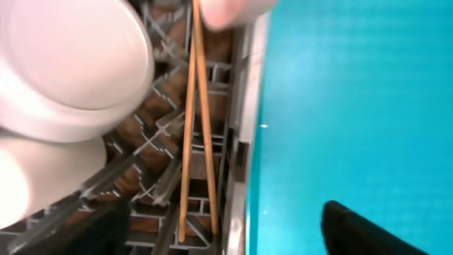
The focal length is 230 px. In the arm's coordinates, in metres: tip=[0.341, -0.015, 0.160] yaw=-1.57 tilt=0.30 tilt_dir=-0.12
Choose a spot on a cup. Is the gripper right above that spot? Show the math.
Cup: at (46, 168)
Going straight down, the gripper lands at: (221, 136)
Error right in the image ≈ -0.122 m
Error up in the image ≈ -0.005 m
Image right, in the arm's axes = (cos(yaw), sin(yaw)) = (cos(-1.57), sin(-1.57)) = (0.001, -1.000)
Image up, in the arm's axes = (-sin(yaw), cos(yaw)) = (1.000, 0.001)
Move = error right · image right + error up · image up = -0.122 · (0.001, -1.000) + (-0.005) · (1.000, 0.001) = (-0.005, 0.122) m
Goal = tip + move = (0.341, -0.015) + (-0.005, 0.122) = (0.336, 0.107) m
Distance to move = √((-0.005)² + 0.122²) = 0.122 m
Lined up (within 0.02 m)? 0.122 ≥ 0.02, so no
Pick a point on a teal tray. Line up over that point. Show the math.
Teal tray: at (354, 144)
Going straight down, the gripper lands at: (221, 136)
Error right in the image ≈ 0.157 m
Error up in the image ≈ -0.011 m
Image right, in the arm's axes = (cos(yaw), sin(yaw)) = (cos(-1.57), sin(-1.57)) = (0.001, -1.000)
Image up, in the arm's axes = (-sin(yaw), cos(yaw)) = (1.000, 0.001)
Move = error right · image right + error up · image up = 0.157 · (0.001, -1.000) + (-0.011) · (1.000, 0.001) = (-0.011, -0.157) m
Goal = tip + move = (0.341, -0.015) + (-0.011, -0.157) = (0.330, -0.172) m
Distance to move = √((-0.011)² + (-0.157)²) = 0.157 m
Lined up already (within 0.02 m)? 0.157 ≥ 0.02, so no
